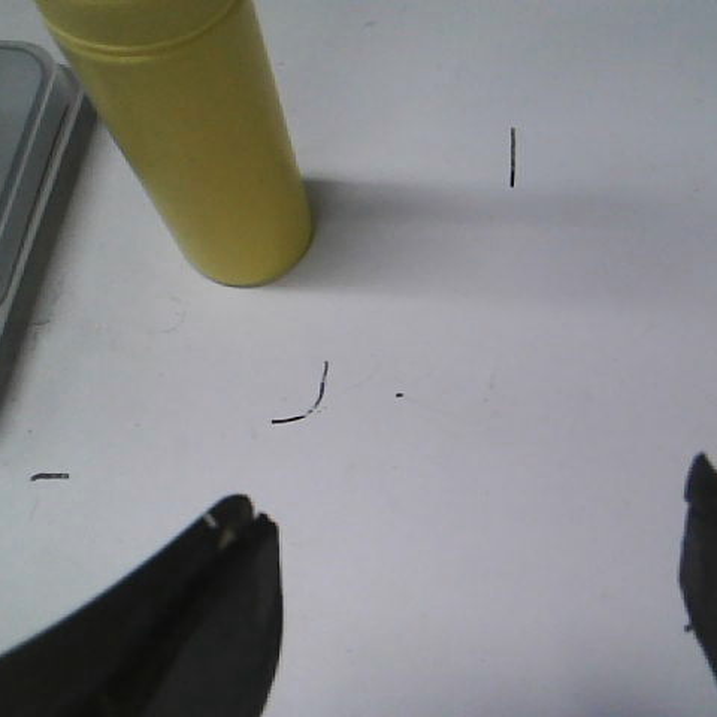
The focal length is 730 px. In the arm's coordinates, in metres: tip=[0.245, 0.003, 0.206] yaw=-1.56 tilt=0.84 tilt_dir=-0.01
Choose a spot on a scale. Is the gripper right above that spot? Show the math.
Scale: pixel (39, 111)
Spot straight below the gripper: (470, 651)
Gap right in the picture ≈ -0.196 m
Gap up in the picture ≈ 0.229 m
Picture right, in the arm's axes = (cos(yaw), sin(yaw)) = (cos(-1.56), sin(-1.56)) = (0.011, -1.000)
Picture up, in the arm's axes = (-sin(yaw), cos(yaw)) = (1.000, 0.011)
Move = gap right × picture right + gap up × picture up = -0.196 × (0.011, -1.000) + 0.229 × (1.000, 0.011) = (0.227, 0.199) m
Goal = tip + move = (0.245, 0.003) + (0.227, 0.199) = (0.472, 0.202) m
Length of the move = √(0.227² + 0.199²) = 0.302 m
Lined up (within 0.02 m)? 0.302 ≥ 0.02, so no
